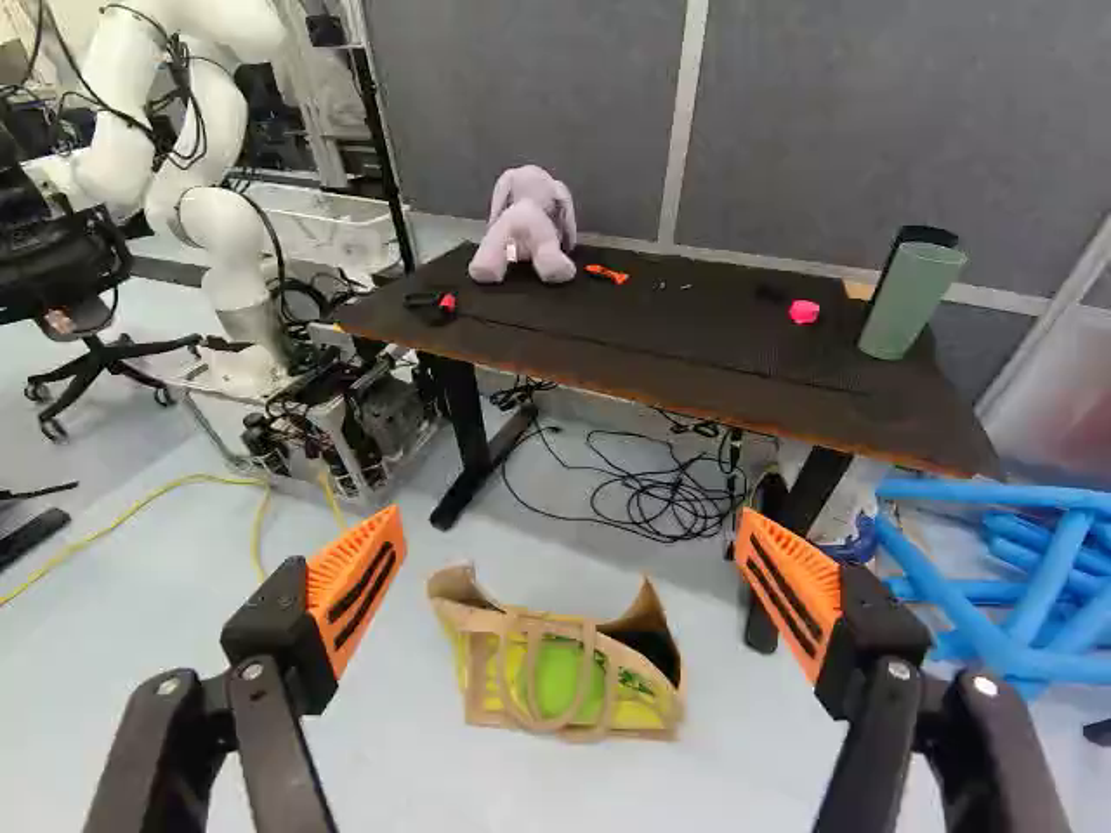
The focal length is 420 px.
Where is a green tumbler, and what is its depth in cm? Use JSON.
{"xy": [924, 269], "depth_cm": 60.2}
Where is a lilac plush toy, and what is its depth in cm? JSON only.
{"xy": [530, 209], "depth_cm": 90.8}
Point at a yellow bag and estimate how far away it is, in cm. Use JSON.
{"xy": [577, 677], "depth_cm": 78.4}
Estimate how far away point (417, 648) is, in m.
0.97
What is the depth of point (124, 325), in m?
2.15
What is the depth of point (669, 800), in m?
0.76
